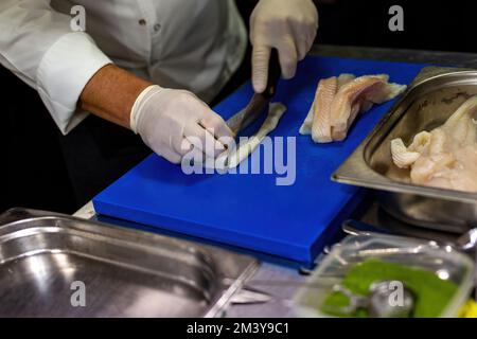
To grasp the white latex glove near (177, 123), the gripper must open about 0.10 m.
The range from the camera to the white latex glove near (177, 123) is 1.50 m.
